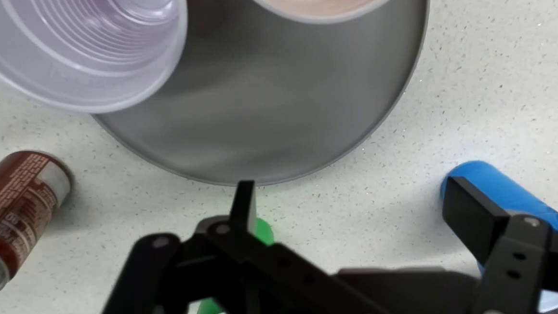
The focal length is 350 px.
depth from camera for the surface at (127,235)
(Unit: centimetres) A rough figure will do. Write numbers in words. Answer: Thirty-six centimetres.
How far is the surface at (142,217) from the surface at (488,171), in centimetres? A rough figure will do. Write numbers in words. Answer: Thirty-three centimetres.
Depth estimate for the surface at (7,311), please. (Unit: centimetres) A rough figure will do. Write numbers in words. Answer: Forty centimetres.
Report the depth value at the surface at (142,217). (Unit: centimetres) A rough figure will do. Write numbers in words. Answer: Thirty-five centimetres.
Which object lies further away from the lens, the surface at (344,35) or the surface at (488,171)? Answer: The surface at (488,171).
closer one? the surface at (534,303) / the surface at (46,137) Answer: The surface at (534,303).
